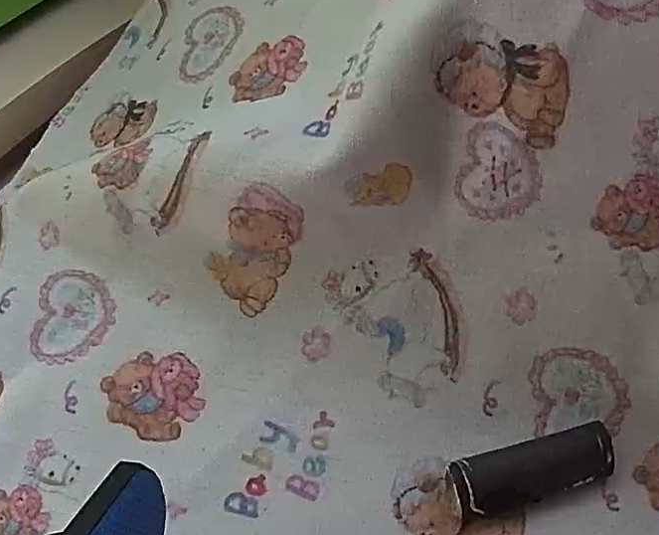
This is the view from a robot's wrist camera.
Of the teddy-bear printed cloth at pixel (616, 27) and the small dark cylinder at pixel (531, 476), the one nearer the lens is the teddy-bear printed cloth.
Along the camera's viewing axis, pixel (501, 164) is 16.3cm out.
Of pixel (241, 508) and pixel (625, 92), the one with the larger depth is pixel (241, 508).
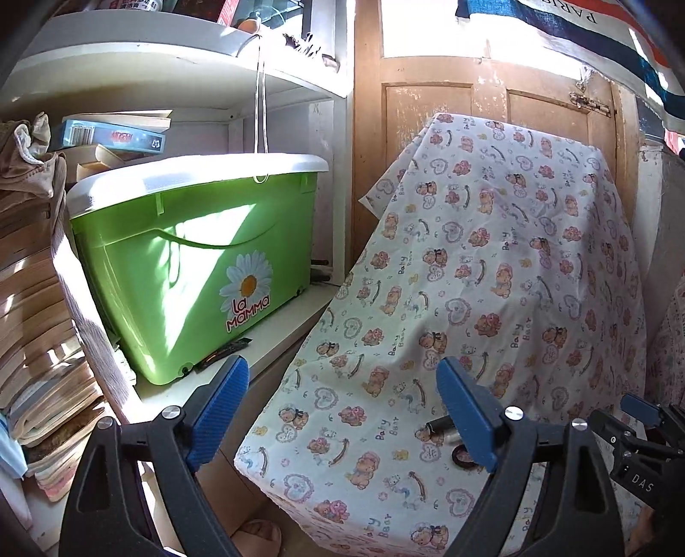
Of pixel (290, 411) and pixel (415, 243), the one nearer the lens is pixel (290, 411).
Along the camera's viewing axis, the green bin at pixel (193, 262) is 27.9cm out.
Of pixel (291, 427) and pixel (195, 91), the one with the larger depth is pixel (195, 91).
